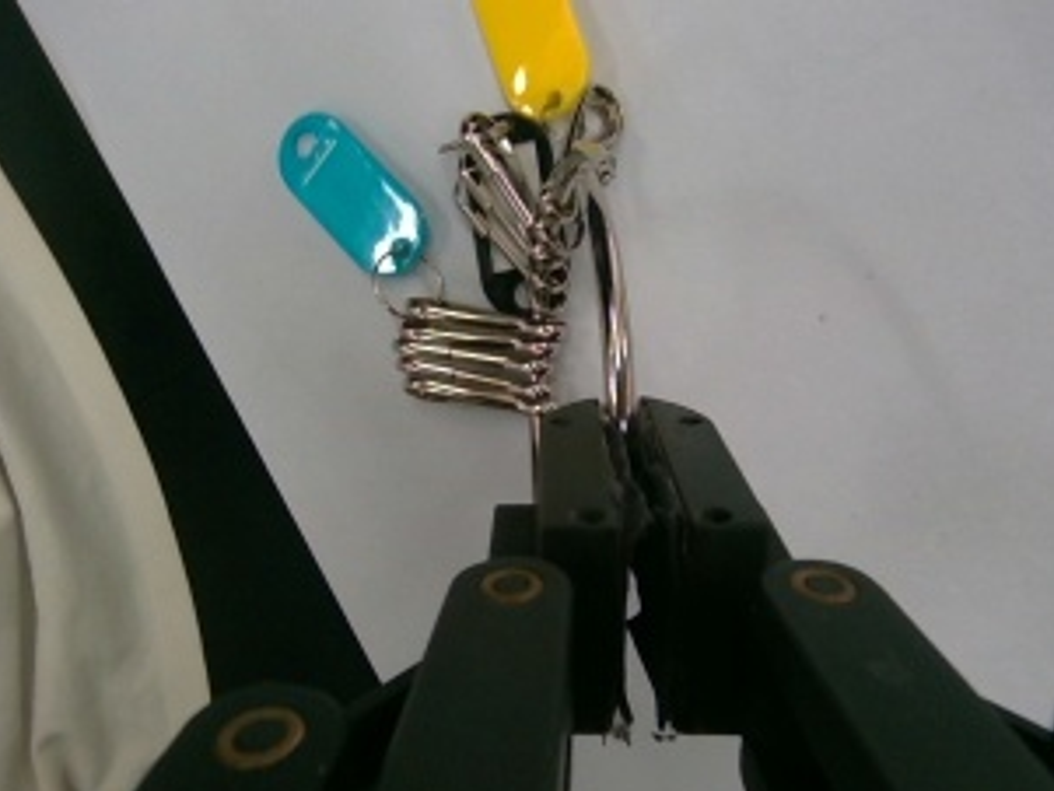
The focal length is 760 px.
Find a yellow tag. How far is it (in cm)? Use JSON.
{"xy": [527, 54], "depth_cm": 17.1}
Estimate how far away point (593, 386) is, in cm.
18.4
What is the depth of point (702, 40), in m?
0.172
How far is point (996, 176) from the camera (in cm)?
16.2
